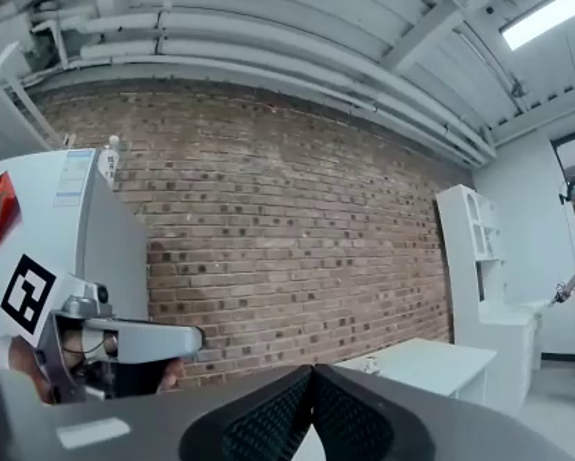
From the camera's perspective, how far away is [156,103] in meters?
1.10

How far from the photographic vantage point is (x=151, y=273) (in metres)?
0.86

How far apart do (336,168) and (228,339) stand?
120.6cm

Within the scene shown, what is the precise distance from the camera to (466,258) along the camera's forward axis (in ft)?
4.18

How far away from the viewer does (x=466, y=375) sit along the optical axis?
54.5cm

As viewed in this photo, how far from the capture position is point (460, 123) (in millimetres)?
1475

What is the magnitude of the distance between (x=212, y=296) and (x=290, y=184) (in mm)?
738

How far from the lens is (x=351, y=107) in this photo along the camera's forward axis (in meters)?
1.60

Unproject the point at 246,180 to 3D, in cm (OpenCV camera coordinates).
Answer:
(-22.1, -27.0, 113.2)

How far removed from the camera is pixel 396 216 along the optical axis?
1.44 metres

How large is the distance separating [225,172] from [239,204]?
19.6 cm

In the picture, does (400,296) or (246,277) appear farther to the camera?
(400,296)

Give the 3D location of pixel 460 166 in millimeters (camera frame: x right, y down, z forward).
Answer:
(2193, -906, 2148)

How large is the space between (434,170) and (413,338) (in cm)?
166.9

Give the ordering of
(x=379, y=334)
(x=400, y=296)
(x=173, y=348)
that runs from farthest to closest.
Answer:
1. (x=400, y=296)
2. (x=379, y=334)
3. (x=173, y=348)

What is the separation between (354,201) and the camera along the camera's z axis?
1.34 meters

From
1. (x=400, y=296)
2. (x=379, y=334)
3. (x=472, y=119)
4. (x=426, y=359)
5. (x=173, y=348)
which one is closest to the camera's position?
(x=173, y=348)

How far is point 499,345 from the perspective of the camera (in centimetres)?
89.0

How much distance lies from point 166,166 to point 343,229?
1.04 m

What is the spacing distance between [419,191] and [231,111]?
160.1 cm

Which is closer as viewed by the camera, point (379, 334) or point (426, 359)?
point (426, 359)

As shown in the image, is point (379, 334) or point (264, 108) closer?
point (379, 334)

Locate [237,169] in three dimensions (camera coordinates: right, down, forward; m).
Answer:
(-0.275, -0.333, 1.133)
